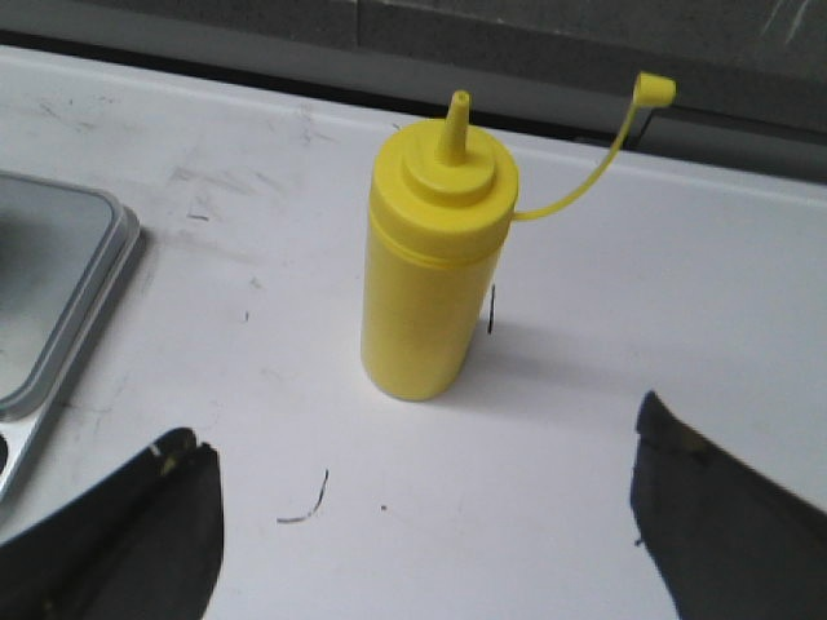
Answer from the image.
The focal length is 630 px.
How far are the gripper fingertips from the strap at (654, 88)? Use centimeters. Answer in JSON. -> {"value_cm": 15.8}
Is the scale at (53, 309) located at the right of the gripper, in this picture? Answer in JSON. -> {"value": false}
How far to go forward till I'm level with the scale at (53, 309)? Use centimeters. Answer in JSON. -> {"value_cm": 22.6}
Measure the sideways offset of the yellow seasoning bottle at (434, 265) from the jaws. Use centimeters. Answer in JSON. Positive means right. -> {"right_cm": 0.6}
